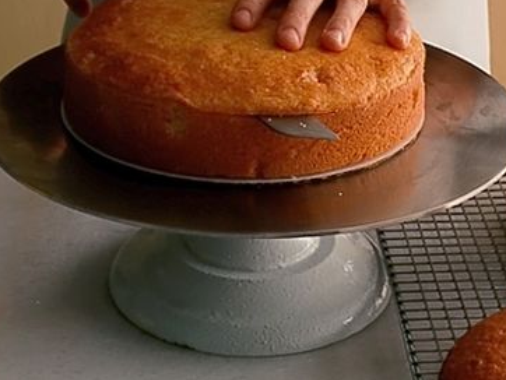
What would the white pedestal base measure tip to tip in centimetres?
I make the white pedestal base about 16.3 cm.
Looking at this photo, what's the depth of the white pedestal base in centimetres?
115.5 cm from the camera.
